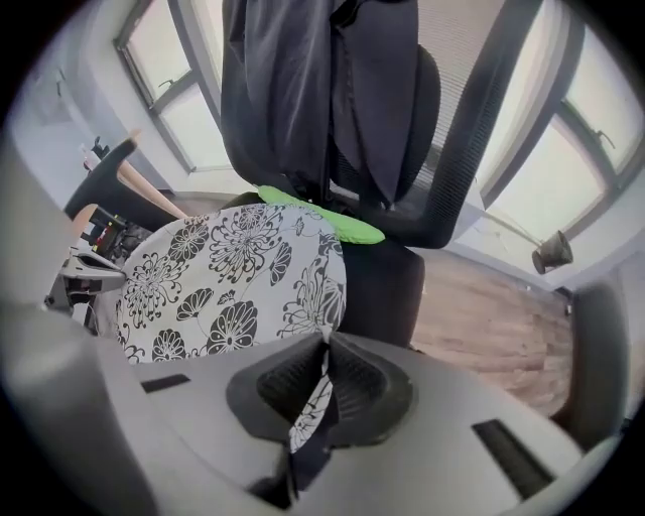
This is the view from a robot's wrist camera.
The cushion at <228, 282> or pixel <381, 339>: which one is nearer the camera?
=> pixel <381, 339>
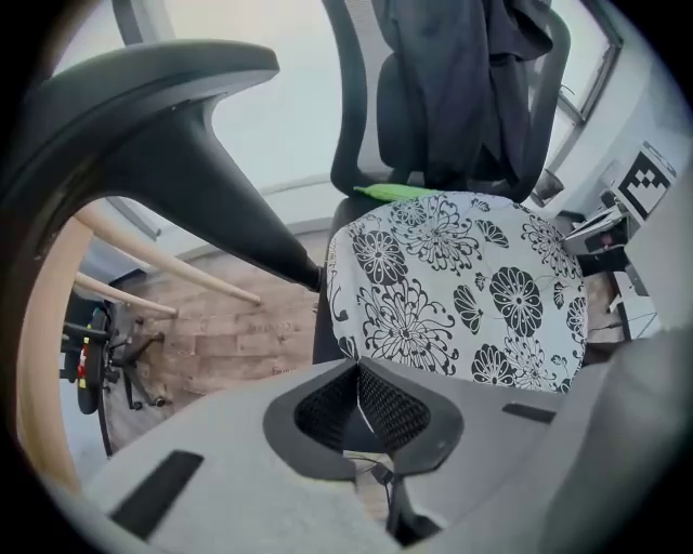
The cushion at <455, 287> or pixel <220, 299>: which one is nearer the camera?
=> cushion at <455, 287>
